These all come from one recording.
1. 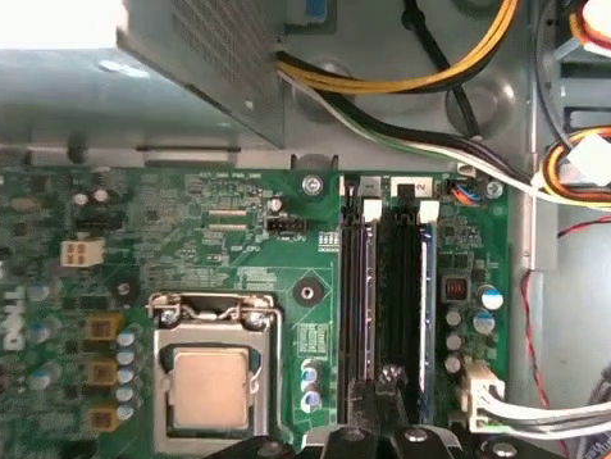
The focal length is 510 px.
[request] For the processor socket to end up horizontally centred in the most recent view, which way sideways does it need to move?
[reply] right
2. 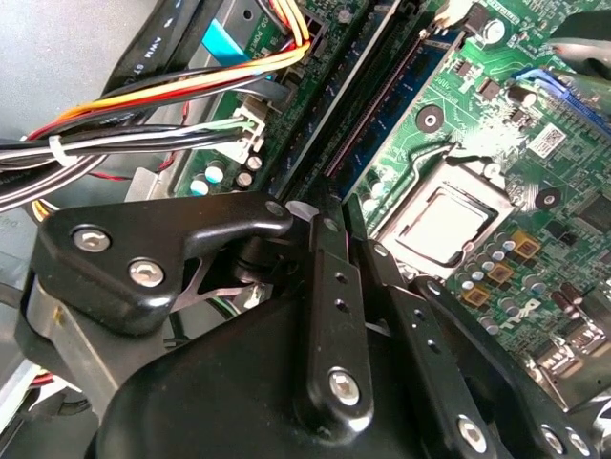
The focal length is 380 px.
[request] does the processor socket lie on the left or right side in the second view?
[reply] right
